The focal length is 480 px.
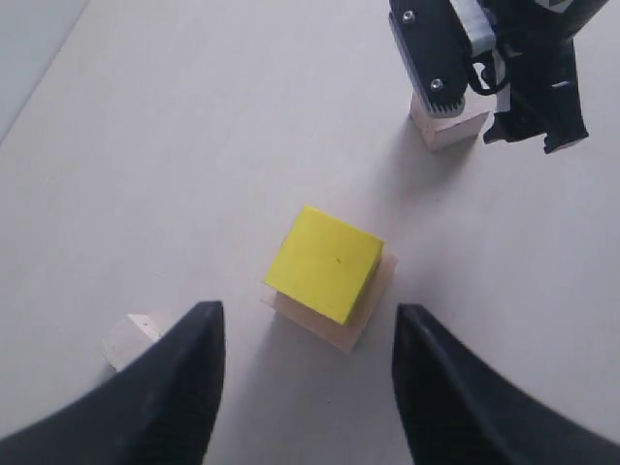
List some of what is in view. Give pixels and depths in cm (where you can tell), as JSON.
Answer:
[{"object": "yellow cube", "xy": [323, 263], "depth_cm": 31.0}, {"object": "medium cube", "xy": [448, 125]}, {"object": "small cube", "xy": [130, 339], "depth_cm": 41.8}]

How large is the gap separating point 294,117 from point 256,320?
0.205 meters

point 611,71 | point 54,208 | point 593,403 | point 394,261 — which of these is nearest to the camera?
point 394,261

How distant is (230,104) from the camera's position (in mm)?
495

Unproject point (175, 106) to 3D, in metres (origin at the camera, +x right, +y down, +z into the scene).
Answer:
(-0.143, -0.135, 0.503)

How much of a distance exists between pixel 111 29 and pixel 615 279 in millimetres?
568

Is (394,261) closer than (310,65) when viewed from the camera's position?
Yes

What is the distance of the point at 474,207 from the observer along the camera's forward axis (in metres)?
0.443

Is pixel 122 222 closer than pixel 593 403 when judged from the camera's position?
No

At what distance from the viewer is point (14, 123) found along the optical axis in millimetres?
524

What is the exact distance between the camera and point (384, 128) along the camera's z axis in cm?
46.9

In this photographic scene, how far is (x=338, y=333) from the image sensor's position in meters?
0.358

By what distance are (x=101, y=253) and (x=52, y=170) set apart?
0.364 feet

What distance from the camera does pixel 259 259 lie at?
0.459 m

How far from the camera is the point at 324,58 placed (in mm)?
492

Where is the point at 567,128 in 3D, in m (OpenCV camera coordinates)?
(0.134, -0.055, 0.250)

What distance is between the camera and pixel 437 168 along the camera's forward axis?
17.88 inches

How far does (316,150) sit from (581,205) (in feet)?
0.809
